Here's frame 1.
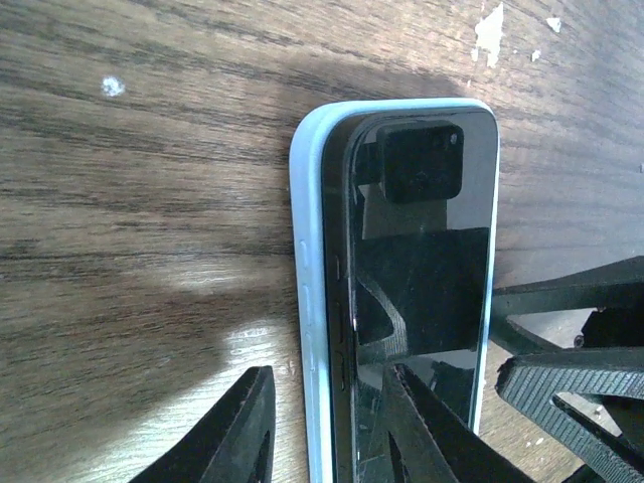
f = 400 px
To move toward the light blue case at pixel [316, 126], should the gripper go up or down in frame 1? Up
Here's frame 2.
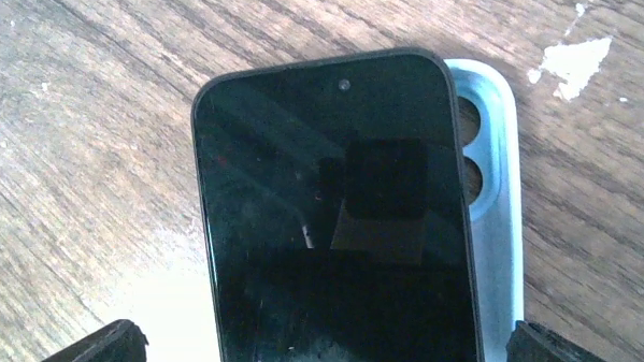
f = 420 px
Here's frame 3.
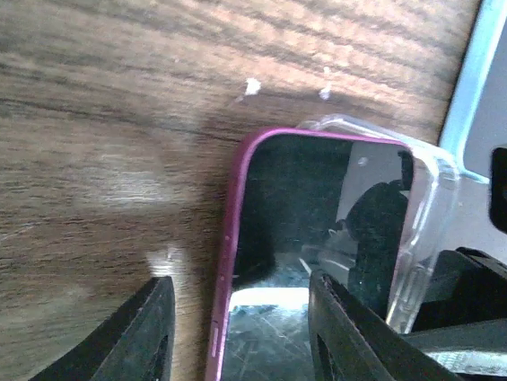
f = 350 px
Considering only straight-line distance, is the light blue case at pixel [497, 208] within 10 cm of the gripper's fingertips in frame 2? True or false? True
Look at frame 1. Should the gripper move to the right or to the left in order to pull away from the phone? Left
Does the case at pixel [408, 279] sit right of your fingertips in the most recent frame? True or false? True
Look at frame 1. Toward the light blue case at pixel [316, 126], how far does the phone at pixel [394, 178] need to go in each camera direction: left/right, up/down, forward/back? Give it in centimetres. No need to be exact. 2 cm left, 1 cm up and 1 cm back
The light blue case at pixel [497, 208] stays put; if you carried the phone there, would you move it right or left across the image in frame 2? Right
